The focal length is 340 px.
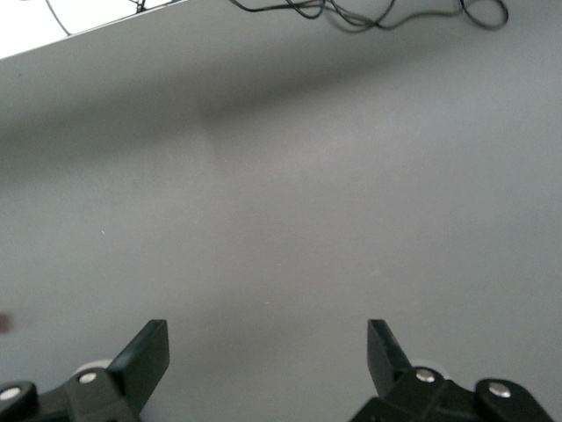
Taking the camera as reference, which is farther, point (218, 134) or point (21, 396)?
point (218, 134)

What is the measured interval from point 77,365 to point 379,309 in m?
0.52

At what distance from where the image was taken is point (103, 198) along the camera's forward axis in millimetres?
552

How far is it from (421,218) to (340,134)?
0.634 ft

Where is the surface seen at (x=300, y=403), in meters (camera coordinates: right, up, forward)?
(0.030, -0.326, 0.577)

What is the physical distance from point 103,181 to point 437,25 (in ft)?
1.97

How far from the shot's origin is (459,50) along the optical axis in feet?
1.80

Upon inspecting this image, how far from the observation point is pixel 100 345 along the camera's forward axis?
566 mm

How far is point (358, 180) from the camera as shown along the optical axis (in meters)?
0.56

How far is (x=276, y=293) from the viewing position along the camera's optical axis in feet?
1.86

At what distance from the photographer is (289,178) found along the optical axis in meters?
0.56

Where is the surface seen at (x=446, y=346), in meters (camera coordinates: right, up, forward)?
(0.279, -0.230, 0.576)

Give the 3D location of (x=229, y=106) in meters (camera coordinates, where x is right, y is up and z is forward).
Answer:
(-0.087, 0.170, 0.548)

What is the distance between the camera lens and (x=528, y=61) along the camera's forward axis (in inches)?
21.73

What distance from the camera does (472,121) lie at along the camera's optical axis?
55.7 centimetres

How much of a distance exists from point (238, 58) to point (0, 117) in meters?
0.40

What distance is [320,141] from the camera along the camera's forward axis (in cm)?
55.4

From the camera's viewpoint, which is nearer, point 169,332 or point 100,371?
point 100,371

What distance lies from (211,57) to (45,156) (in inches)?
12.36

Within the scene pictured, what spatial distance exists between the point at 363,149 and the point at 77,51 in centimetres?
48.5

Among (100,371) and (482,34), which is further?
(482,34)
